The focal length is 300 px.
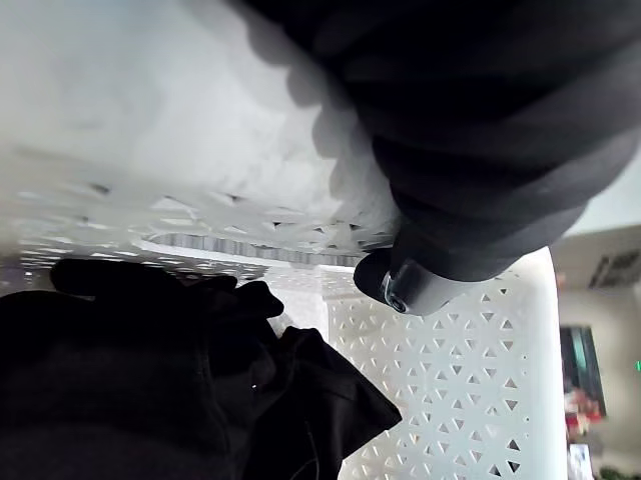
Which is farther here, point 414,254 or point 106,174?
point 414,254

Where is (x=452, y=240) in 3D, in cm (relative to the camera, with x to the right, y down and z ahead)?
(2.9, -0.2, 7.2)

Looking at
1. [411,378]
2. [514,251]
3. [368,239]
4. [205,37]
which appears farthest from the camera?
[411,378]

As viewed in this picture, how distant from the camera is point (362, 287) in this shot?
12.6 centimetres

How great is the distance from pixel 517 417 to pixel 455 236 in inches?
6.02

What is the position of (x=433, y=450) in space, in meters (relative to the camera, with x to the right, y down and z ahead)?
(0.066, 0.128, 0.194)

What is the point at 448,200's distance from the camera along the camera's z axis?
2.39 inches

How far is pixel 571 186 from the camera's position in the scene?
0.173ft

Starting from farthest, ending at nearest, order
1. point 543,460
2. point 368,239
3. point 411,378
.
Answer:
point 411,378 → point 543,460 → point 368,239

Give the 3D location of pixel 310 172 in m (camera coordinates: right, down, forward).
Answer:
(-0.004, -0.017, 0.066)

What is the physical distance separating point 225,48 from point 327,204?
0.042m

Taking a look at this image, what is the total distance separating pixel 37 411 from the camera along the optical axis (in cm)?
8.6

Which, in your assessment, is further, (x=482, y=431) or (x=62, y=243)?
(x=482, y=431)

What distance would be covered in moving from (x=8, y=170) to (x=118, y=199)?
17mm

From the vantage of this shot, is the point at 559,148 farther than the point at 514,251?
No

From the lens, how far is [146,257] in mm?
115

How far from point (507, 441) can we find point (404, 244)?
15.0 centimetres

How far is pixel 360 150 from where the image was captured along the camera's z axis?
6.4 cm

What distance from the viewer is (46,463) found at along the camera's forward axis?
3.19 inches

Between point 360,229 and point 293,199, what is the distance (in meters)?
0.034

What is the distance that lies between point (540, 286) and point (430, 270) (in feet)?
0.374

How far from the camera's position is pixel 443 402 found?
19.3cm

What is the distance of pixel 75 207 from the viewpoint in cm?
6.7
